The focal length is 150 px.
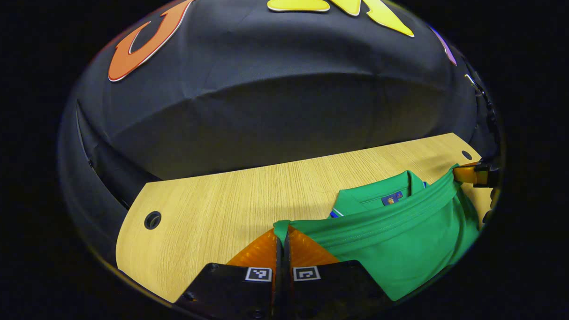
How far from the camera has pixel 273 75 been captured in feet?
0.62

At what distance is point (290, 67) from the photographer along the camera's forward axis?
0.605 ft

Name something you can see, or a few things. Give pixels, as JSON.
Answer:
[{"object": "green polo shirt", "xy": [399, 244]}, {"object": "wooden table", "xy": [212, 211]}]

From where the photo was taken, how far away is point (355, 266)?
0.178 feet

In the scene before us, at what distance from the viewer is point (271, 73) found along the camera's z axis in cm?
18.9
